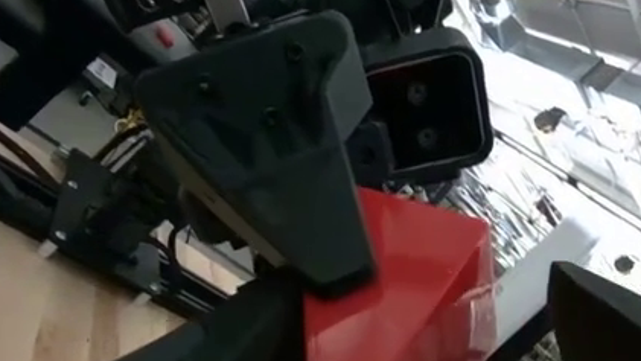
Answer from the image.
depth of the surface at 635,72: 3.6 m
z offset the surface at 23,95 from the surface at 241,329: 0.8 m
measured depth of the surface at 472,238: 0.1 m
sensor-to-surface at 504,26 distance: 4.4 m
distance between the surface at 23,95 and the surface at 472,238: 0.9 m
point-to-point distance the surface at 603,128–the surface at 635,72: 0.6 m
